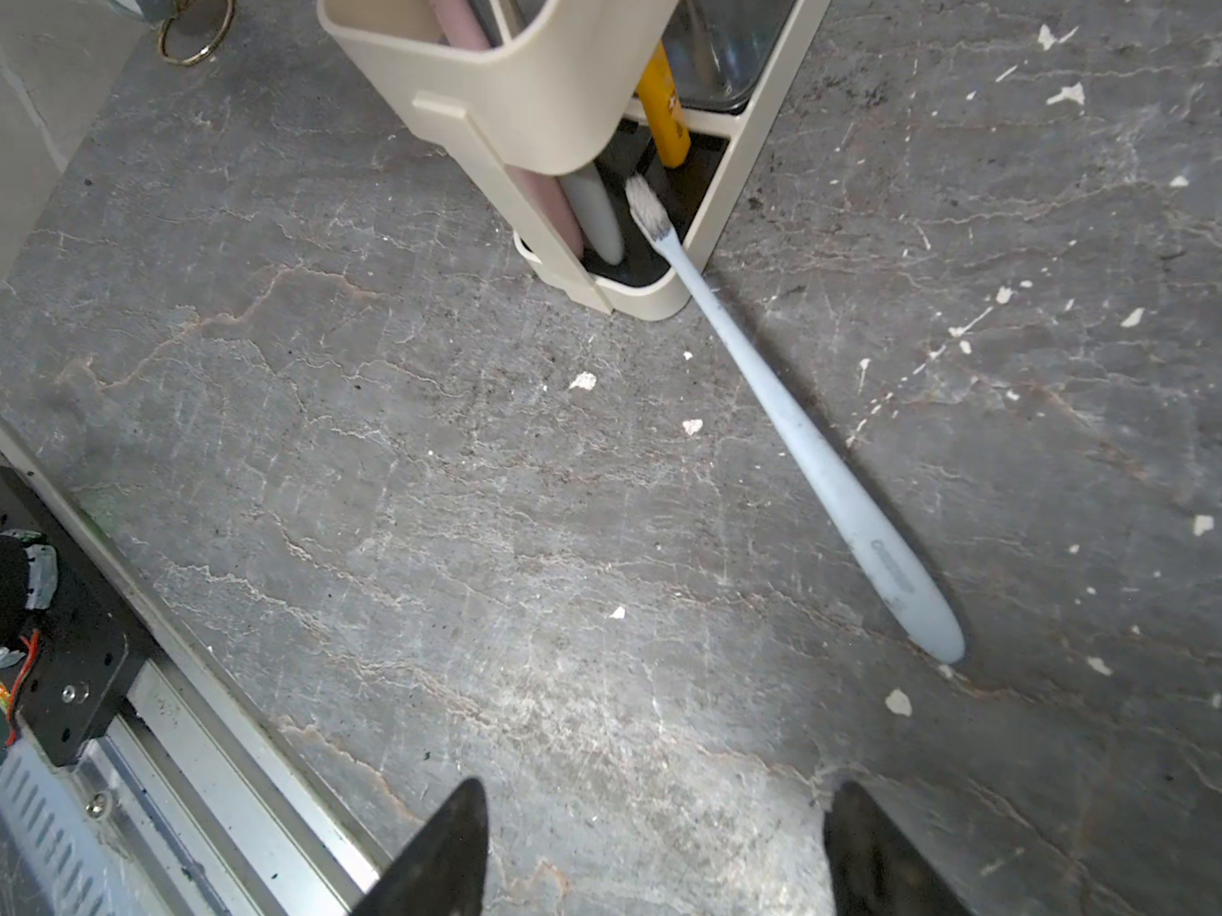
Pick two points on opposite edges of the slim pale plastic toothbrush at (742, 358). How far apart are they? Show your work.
Actual span ≈ 19.2 cm
Endpoints: (627, 196), (957, 659)
Span in pixels = sqrt((957 - 627)^2 + (659 - 196)^2) = 569 px
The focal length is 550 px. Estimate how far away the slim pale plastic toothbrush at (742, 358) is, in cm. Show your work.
Distance = focal length * actual span / span in pixels = 550 * 19.2 / 569 = 18.6 cm
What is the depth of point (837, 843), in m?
0.09
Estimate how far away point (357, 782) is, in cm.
22.6
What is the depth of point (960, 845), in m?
0.16
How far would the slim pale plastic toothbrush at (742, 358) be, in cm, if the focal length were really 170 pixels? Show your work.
Distance = focal length * actual span / span in pixels = 170 * 19.2 / 569 = 5.7 cm
